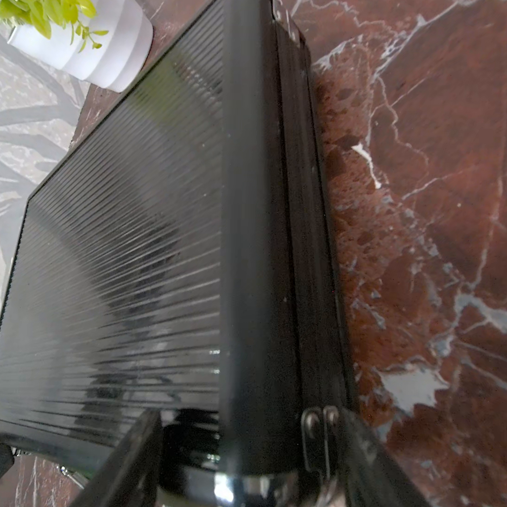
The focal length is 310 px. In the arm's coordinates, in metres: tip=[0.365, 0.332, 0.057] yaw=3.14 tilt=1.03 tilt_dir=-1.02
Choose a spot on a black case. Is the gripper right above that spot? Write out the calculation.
Black case: at (174, 305)
Where the gripper would land: (247, 424)
Offset right in the image: about -0.028 m
Offset up in the image: about 0.035 m
Image right, in the arm's axes = (cos(yaw), sin(yaw)) = (cos(3.14), sin(3.14)) = (-1.000, 0.002)
Image up, in the arm's axes = (-sin(yaw), cos(yaw)) = (-0.002, -1.000)
Move = offset right * image right + offset up * image up = -0.028 * (-1.000, 0.002) + 0.035 * (-0.002, -1.000) = (0.028, -0.035) m
Target = tip + move = (0.365, 0.332) + (0.028, -0.035) = (0.393, 0.297) m
Length of the move = sqrt(0.028^2 + (-0.035)^2) = 0.045 m
Lined up (within 0.02 m)? 0.045 >= 0.02, so no
